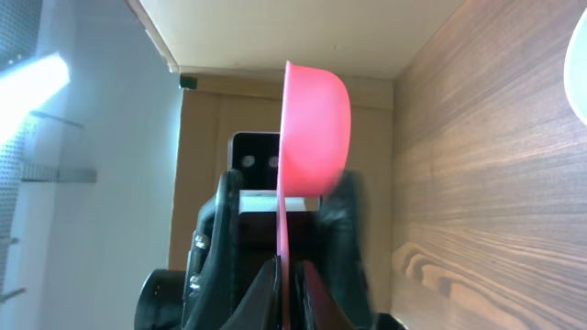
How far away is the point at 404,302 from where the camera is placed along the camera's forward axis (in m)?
0.848

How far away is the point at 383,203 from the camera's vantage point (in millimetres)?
996

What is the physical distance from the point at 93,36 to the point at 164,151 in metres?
1.116

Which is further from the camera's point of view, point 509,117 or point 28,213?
point 28,213

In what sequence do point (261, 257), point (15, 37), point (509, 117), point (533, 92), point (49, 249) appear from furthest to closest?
1. point (49, 249)
2. point (15, 37)
3. point (509, 117)
4. point (533, 92)
5. point (261, 257)

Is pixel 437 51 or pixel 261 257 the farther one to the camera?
pixel 437 51

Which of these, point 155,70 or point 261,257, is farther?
point 155,70

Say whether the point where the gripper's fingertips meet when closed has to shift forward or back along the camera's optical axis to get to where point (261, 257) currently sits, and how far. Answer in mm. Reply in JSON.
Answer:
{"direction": "forward", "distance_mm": 71}

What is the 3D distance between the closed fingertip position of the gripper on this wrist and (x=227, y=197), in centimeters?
6.3

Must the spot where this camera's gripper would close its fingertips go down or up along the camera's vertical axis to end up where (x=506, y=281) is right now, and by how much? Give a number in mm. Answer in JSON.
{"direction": "down", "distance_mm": 158}

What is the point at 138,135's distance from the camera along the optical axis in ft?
7.731

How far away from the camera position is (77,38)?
2.379m

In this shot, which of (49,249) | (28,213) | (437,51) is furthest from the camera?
(49,249)

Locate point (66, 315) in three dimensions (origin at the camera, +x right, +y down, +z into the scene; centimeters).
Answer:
(-169.7, 114.7, 223.1)

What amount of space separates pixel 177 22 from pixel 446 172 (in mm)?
787

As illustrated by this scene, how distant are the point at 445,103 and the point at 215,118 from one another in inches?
27.83

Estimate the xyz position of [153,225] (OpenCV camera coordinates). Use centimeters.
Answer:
(-106.9, 48.0, 231.5)

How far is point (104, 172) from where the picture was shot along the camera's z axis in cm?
232.5

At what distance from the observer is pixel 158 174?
234.3cm

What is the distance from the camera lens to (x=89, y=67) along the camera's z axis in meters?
2.369

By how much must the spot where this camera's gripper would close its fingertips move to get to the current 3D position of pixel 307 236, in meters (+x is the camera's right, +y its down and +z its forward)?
(0.010, 0.007, 0.076)

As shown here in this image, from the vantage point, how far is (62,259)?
88.78 inches

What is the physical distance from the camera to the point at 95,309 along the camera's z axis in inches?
88.50

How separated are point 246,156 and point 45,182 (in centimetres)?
258.6

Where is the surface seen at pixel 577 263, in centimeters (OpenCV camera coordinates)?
(36.3, 12.5, 37.3)

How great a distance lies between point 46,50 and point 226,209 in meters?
2.697

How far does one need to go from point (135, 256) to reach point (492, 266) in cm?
242.0
